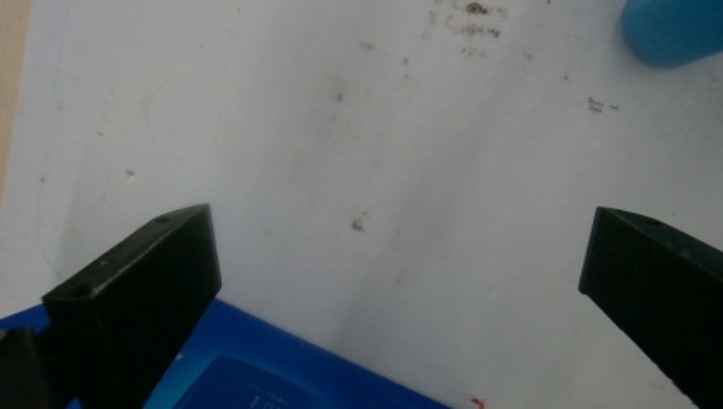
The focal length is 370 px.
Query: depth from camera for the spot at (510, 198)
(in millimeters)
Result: 206 mm
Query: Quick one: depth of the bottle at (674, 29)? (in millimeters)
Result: 151 mm
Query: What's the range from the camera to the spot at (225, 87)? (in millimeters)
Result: 222 mm
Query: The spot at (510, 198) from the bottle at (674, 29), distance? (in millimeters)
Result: 99 mm
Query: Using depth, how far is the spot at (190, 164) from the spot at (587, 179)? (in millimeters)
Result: 233 mm
